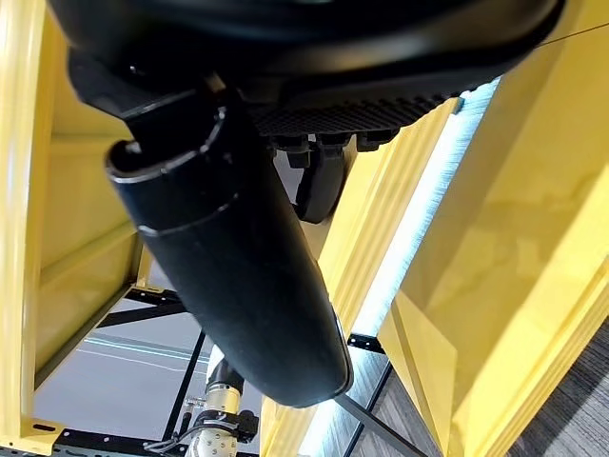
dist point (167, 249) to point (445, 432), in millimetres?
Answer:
748 millimetres
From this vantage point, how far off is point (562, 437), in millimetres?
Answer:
599 millimetres
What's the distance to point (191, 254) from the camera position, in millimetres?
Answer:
57 millimetres
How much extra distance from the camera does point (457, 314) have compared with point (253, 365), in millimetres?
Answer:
592 millimetres
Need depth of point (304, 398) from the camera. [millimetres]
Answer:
90 millimetres
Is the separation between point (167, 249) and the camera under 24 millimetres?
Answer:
No
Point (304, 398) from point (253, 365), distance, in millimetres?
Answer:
25 millimetres
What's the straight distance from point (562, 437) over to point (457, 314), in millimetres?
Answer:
325 millimetres
